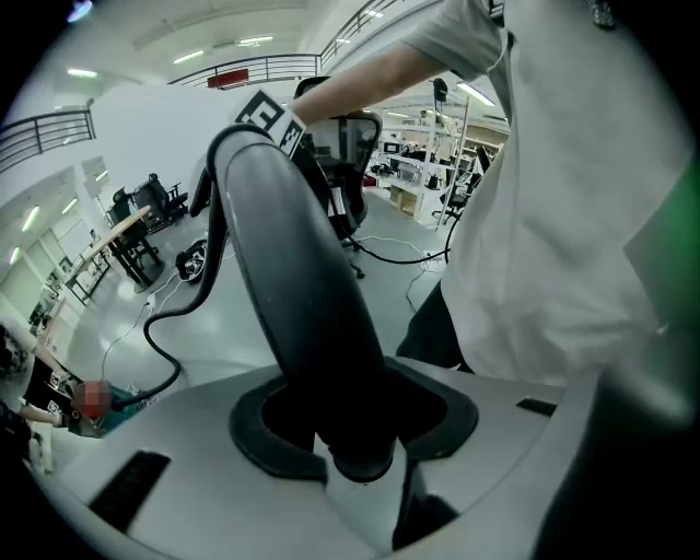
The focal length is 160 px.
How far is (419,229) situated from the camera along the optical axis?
1.914m

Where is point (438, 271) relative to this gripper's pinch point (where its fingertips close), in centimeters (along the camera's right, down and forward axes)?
(78.2, -9.7, 126.3)

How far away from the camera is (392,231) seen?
1863mm

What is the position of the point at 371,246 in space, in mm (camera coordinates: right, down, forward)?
(218, -302, 1631)

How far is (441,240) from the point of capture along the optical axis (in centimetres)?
175.1

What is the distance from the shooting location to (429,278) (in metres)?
1.317

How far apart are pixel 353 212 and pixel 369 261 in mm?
577

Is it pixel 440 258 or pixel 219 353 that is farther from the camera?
pixel 440 258

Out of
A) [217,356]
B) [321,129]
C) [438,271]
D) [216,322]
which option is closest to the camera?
[321,129]

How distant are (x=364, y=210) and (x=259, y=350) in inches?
43.03

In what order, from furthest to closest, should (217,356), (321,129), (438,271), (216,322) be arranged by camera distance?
(438,271)
(216,322)
(217,356)
(321,129)

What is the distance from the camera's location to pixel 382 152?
2.149 m

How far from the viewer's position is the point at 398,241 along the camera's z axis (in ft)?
5.606

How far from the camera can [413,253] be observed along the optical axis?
1.558 metres

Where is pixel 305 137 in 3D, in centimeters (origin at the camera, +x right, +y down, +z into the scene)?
(-19.0, -60.7, 58.0)

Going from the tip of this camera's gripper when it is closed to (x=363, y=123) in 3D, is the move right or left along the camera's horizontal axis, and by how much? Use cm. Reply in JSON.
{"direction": "right", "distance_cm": 5.8}

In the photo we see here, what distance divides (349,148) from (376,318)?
0.997 meters

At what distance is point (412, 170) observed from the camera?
2.091 meters

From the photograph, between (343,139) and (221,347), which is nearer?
(343,139)

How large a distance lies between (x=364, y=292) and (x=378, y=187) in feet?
10.792

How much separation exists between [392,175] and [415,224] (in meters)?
1.281

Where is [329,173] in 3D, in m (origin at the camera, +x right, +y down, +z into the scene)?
(-0.103, -0.543, 0.782)

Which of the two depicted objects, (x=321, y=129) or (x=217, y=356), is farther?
(x=217, y=356)

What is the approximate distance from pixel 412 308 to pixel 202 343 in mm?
1494

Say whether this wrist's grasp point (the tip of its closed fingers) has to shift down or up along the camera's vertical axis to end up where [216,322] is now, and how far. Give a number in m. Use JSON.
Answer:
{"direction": "down", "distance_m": 0.281}

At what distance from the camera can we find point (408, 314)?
1076 mm

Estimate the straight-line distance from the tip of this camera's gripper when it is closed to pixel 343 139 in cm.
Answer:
88.1
